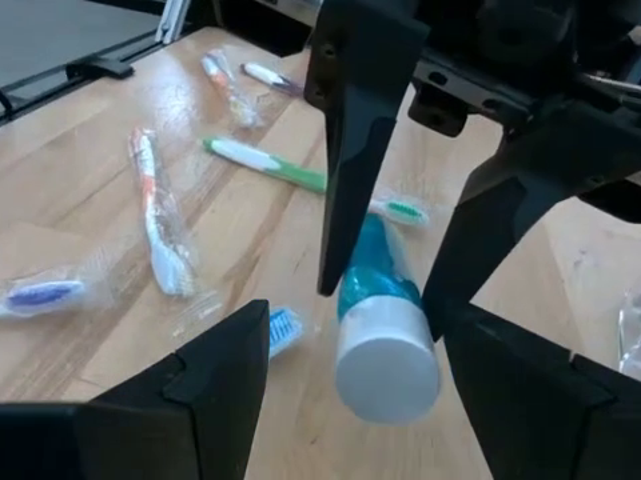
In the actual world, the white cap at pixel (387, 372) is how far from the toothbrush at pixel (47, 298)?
The real-world distance between the white cap at pixel (387, 372) and the toothbrush at pixel (47, 298) is approximately 0.175 meters.
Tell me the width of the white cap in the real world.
The real-world width of the white cap is close to 0.021 meters.
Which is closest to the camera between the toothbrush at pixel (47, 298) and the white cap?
In the comparison between the toothbrush at pixel (47, 298) and the white cap, the closer to the camera is the white cap.
